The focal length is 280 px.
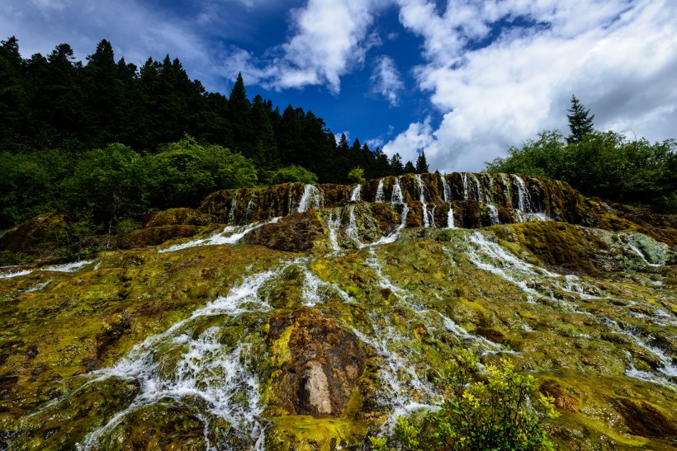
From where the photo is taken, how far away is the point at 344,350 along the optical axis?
7.22m

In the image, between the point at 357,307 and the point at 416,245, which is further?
the point at 416,245

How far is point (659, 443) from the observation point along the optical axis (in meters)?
4.86

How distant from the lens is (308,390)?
20.2ft

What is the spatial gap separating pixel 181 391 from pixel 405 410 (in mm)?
5079

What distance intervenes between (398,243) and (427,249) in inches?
78.8

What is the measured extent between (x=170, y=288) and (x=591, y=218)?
30.1 meters

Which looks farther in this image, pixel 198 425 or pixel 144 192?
pixel 144 192

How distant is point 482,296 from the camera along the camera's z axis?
10.8 m

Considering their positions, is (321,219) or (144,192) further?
(144,192)

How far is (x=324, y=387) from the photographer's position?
6223mm

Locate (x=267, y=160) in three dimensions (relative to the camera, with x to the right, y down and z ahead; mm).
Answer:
(-11978, -10939, 46281)

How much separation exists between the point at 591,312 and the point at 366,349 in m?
8.27

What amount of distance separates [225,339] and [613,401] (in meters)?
9.07

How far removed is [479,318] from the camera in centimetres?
914

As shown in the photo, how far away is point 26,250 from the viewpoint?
20250 mm

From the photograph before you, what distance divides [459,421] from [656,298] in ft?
41.9

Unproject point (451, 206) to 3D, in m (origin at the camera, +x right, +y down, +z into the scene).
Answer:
(8.58, -1.45, 21.00)

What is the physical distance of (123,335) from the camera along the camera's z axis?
7973mm

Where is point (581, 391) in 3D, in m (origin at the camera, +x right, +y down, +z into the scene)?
(5.27, 3.59, 5.98)

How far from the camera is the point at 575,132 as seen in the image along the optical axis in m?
49.9

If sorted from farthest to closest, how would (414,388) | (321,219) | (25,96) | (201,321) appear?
1. (25,96)
2. (321,219)
3. (201,321)
4. (414,388)

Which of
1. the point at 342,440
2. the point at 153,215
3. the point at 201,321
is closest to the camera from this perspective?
the point at 342,440
